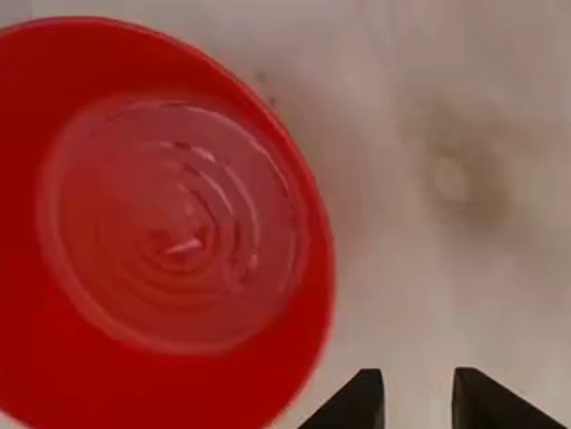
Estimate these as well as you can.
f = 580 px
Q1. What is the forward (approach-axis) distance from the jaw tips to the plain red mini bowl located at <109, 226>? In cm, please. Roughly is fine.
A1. Around 8 cm

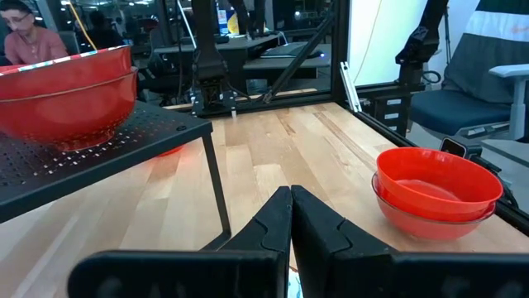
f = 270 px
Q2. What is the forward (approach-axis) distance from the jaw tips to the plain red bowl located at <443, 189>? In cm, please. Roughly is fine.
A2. Around 20 cm

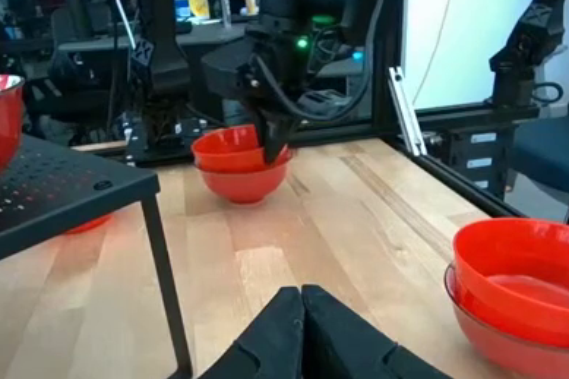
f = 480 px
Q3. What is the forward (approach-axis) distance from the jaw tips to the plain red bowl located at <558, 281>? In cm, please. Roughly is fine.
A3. Around 21 cm

